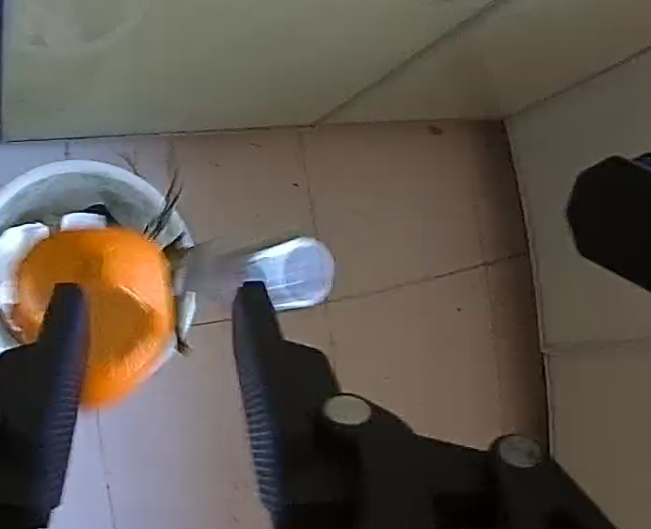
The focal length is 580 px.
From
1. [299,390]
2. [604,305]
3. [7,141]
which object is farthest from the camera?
[604,305]

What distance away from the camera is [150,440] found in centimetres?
54.0

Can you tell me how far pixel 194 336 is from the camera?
56.8 cm

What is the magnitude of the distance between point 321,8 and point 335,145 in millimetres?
318

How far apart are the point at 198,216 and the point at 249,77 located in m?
0.179

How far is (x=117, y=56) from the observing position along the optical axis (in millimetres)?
349

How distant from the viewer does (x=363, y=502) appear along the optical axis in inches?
2.74

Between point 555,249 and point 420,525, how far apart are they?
763 mm

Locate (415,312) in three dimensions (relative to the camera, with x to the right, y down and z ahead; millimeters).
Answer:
(113, 60, 713)

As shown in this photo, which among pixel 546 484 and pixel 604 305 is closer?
pixel 546 484

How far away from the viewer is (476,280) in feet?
2.535

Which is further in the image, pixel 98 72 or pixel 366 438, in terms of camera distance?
pixel 98 72

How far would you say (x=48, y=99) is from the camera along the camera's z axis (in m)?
0.392

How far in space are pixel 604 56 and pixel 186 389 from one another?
0.568 m

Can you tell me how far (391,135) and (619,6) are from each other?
0.344 meters

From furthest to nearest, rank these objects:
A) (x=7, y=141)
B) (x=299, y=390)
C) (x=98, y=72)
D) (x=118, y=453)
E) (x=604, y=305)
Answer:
(x=604, y=305)
(x=118, y=453)
(x=7, y=141)
(x=98, y=72)
(x=299, y=390)

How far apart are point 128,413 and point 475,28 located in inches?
18.33

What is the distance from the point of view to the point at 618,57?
58.3 cm

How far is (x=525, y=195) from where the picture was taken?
2.595 feet

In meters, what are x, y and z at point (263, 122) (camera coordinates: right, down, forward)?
(-0.061, -0.144, 0.577)

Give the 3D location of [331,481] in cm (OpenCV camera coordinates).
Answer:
(0.2, 3.0, 7.7)

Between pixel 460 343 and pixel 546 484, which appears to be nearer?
pixel 546 484

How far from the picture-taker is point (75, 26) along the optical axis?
0.979ft
